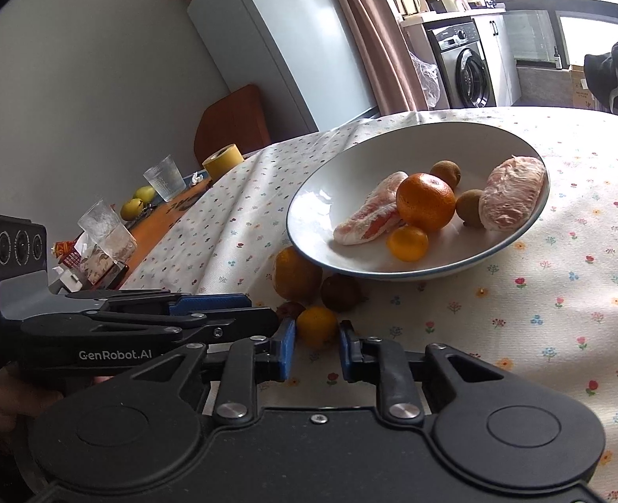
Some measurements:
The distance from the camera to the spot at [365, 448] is 45 mm.
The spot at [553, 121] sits 245 mm from the camera.
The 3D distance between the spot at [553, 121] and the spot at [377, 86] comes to 949 mm.
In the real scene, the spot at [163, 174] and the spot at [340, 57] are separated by 792 mm, point to point.
